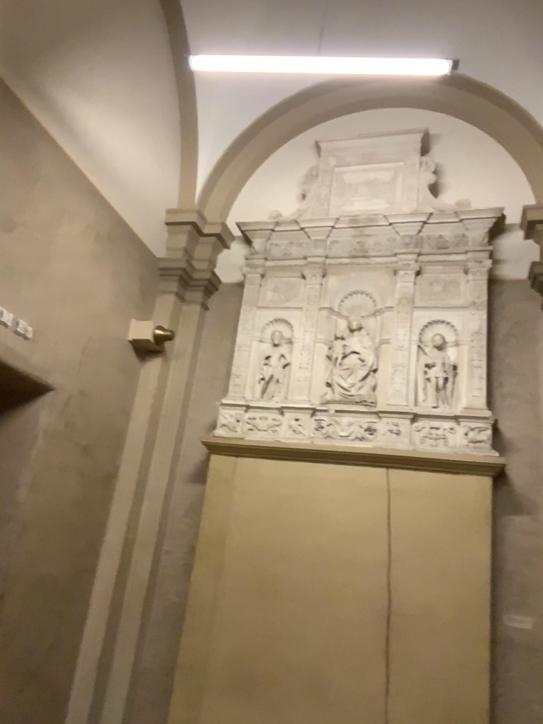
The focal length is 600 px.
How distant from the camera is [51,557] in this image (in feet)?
13.4

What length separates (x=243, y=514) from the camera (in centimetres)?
461

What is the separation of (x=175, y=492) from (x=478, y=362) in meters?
2.66

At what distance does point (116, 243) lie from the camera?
4754mm

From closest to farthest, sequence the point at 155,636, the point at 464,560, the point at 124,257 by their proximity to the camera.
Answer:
the point at 464,560 → the point at 155,636 → the point at 124,257

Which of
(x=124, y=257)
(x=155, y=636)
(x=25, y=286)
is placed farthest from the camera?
(x=124, y=257)

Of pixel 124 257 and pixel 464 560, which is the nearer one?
pixel 464 560

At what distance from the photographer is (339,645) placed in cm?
409

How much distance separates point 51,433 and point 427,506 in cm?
268

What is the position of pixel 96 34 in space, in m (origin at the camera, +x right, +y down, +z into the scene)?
(-1.30, -2.41, 4.42)

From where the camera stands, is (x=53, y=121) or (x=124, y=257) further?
(x=124, y=257)

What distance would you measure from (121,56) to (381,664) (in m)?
4.91

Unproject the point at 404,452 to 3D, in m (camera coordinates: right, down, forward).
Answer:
(0.97, 0.68, 4.38)

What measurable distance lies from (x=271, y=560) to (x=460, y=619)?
1361 millimetres

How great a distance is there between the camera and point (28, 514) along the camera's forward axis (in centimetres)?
391

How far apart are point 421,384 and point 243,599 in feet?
6.89

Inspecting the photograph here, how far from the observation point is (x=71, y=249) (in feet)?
13.8

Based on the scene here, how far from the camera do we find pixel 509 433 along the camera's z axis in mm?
4348

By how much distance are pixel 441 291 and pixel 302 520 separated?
217 centimetres

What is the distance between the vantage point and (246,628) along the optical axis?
4297 millimetres

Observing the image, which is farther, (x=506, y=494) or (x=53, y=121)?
(x=506, y=494)

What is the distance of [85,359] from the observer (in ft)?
14.5

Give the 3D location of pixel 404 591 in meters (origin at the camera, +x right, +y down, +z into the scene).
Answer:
(0.91, 1.59, 4.11)
